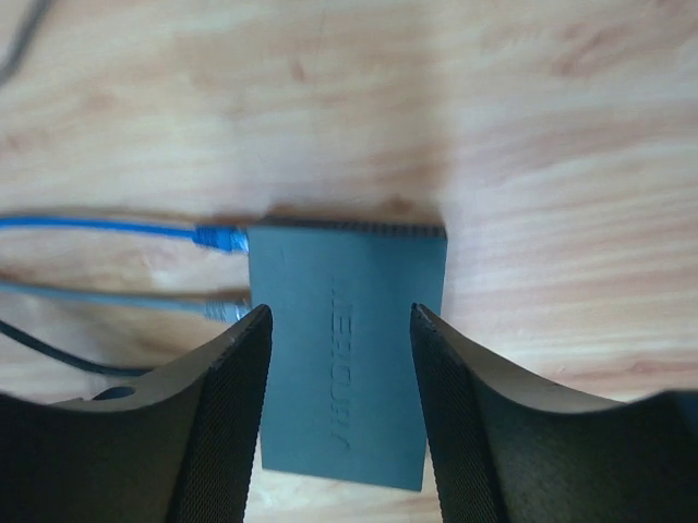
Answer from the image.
<question>How far does the camera sit from the spot at 163,266?</question>
<answer>25.2 cm</answer>
<question>Is the spot at 606,34 out past 10 cm from the camera? Write 1 for yes and 0 for no.</question>
<answer>1</answer>
<question>The spot at 163,266 from the spot at 393,170, distance?</question>
<answer>14.7 cm</answer>
